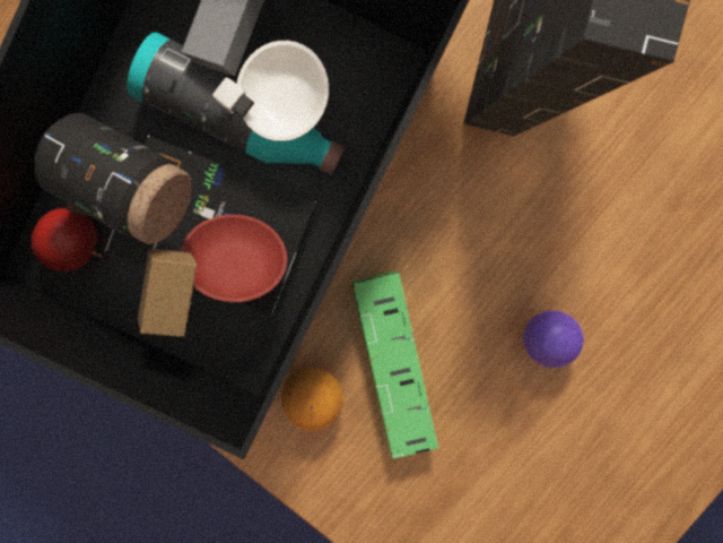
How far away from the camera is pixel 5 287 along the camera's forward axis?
602mm

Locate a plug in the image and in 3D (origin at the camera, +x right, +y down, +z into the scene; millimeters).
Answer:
(233, 97), at (-111, -150, 559)

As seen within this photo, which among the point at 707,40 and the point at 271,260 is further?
the point at 707,40

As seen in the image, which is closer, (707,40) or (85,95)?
(85,95)

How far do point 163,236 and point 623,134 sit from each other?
46.8cm

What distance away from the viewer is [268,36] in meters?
0.65

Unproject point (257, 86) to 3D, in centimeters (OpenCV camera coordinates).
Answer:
(-9.4, -16.6, 58.4)

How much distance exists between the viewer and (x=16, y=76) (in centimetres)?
50.0

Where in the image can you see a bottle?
[198,108]

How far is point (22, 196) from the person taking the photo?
0.60m

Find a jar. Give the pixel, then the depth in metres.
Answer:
(112, 178), 0.495 metres

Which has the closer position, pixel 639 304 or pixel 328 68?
pixel 328 68

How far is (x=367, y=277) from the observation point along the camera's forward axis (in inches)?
26.23

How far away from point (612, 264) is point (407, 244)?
0.21 metres

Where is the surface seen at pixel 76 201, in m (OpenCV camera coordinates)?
(-0.231, -0.056, 0.515)

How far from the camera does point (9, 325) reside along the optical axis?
1.692 ft

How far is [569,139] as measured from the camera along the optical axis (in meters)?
0.68

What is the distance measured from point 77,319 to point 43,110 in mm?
197

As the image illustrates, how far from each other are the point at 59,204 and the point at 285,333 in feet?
0.86

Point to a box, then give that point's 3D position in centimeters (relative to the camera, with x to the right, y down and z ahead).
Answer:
(166, 292), at (-16.3, 1.8, 53.7)

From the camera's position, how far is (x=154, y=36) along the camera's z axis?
23.20 inches
